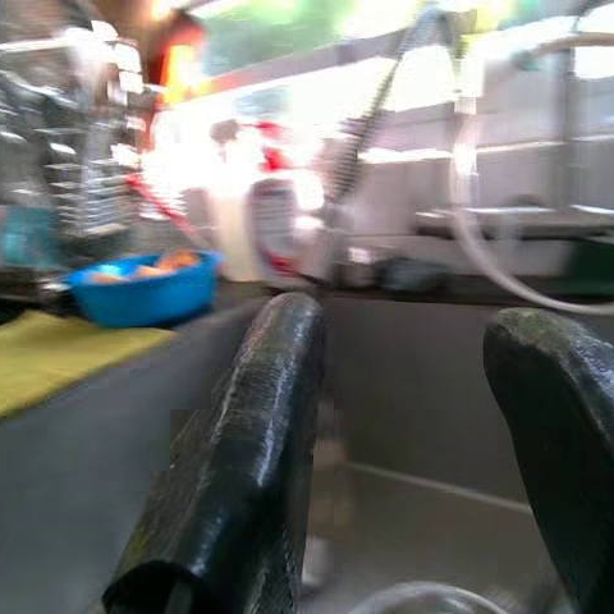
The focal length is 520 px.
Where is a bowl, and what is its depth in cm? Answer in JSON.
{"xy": [187, 294], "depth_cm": 52.8}
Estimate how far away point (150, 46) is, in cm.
62.4
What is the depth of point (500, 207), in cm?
49.8
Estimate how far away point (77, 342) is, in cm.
50.3
